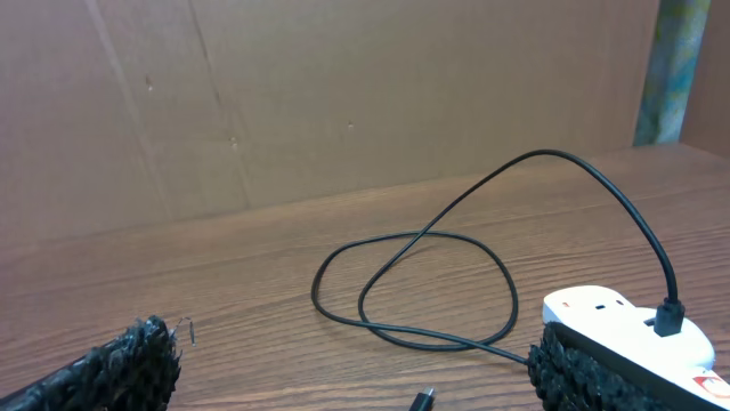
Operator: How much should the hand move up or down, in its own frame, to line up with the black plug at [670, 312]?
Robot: Move the gripper 3.0 cm down.
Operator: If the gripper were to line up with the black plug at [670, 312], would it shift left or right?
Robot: I'd say right.
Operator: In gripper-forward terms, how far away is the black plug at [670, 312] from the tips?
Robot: About 4.6 cm, forward only.
